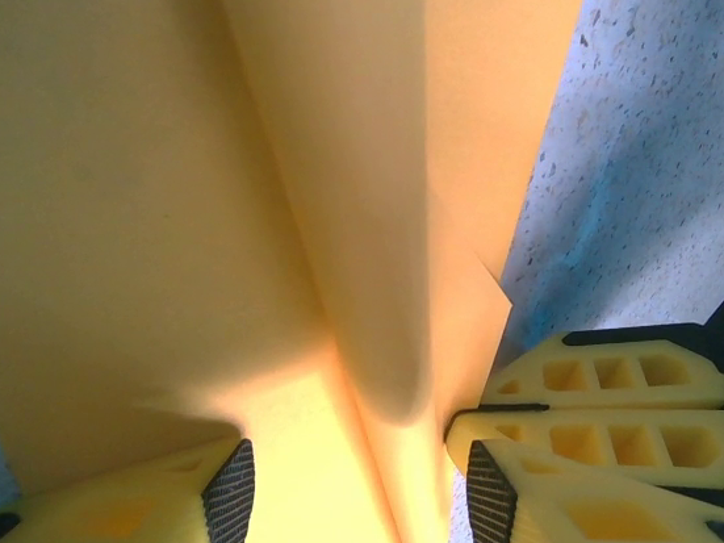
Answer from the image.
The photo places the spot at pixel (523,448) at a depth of 0.083 metres.
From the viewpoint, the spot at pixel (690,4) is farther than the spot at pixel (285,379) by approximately 0.045 metres.
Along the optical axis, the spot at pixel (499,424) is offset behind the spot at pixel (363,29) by 0.059 metres.
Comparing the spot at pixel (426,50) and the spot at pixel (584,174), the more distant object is the spot at pixel (584,174).
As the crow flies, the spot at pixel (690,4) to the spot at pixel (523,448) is 0.127 metres.
